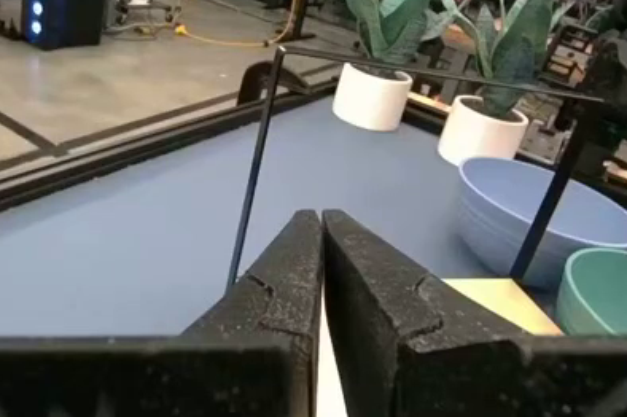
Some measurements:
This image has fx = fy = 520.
1. How much up-down offset separates the lime green bowl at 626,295 from the TCP's approach line in the tool frame?
6.6 inches down
2. The lime green bowl, relative to the gripper: left side or right side?
right
3. Does the TCP fall short of the lime green bowl after 20 inches along its heading? Write 1 for yes and 0 for no.
0
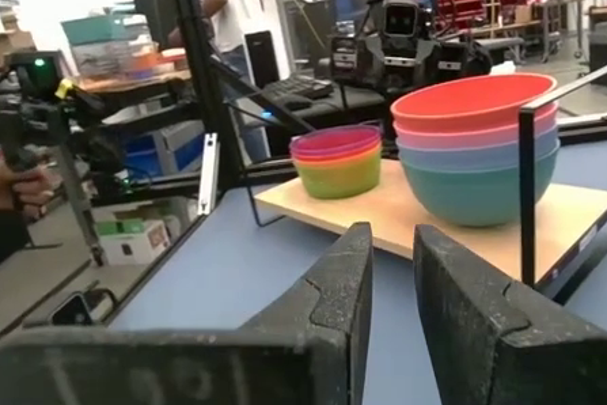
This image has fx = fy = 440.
4. The pink bowl at 500,136, relative to the gripper: left side or right side?
right
5. Does the TCP fall short of the blue bowl at 470,197 after 6 inches along its heading? Write 1 for yes and 0 for no.
1
